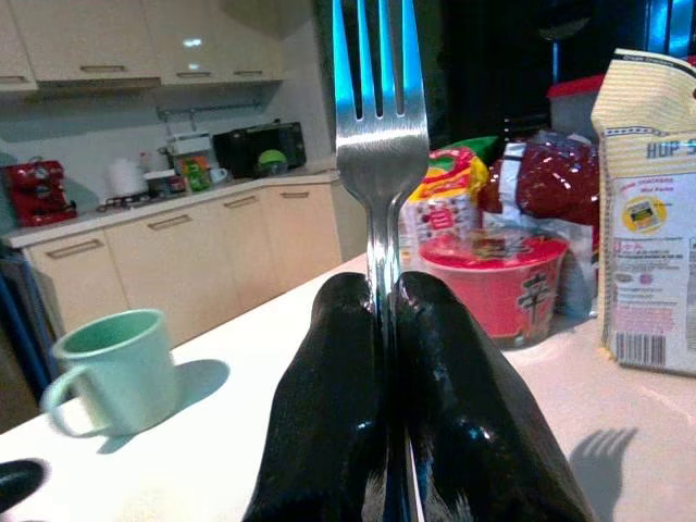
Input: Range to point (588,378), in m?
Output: Roughly 0.328 metres from the viewpoint.
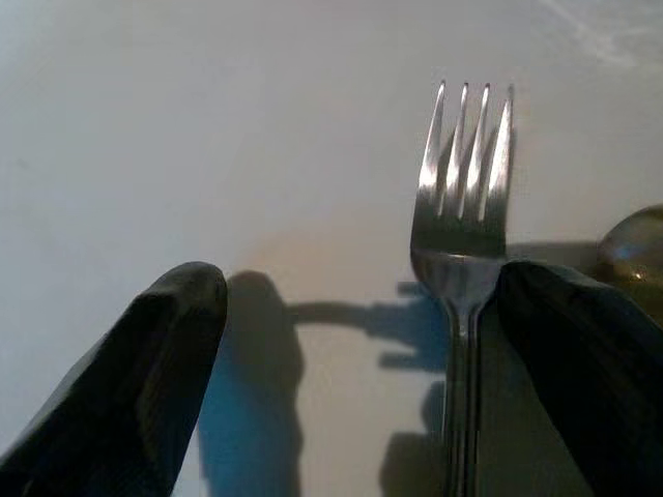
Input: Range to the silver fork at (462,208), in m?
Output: Roughly 0.117 metres from the viewpoint.
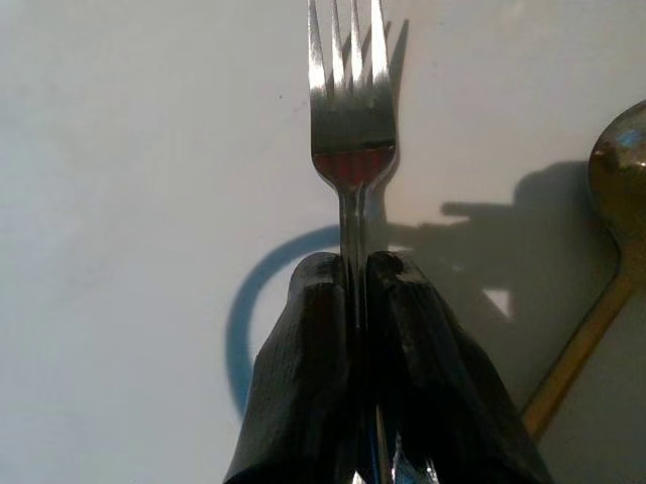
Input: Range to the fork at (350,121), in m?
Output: Roughly 0.122 metres from the viewpoint.
